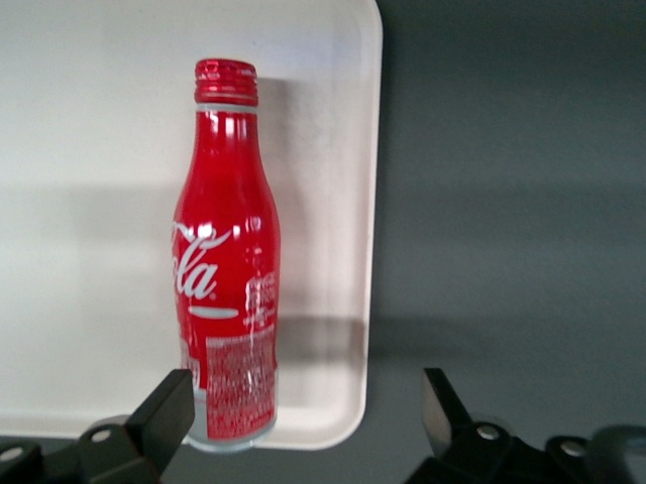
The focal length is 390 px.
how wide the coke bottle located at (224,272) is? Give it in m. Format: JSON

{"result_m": 0.050}

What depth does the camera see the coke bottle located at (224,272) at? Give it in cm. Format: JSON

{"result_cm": 17.2}

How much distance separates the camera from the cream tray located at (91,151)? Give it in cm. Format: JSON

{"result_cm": 21.4}

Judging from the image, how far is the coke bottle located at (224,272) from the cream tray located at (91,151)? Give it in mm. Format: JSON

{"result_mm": 115}

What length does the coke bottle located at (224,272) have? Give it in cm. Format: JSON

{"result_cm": 17.6}

